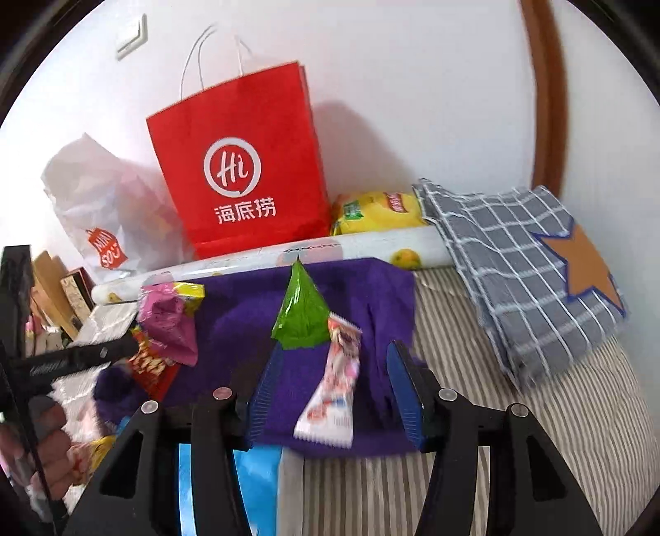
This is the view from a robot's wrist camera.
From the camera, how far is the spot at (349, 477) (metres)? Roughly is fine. around 0.15 m
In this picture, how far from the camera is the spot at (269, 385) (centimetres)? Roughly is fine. around 9 cm
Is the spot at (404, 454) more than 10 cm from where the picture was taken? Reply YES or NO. YES
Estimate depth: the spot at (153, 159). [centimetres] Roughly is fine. around 37 cm
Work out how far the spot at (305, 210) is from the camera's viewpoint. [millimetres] around 327 mm
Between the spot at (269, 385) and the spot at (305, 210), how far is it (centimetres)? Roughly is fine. around 27 cm
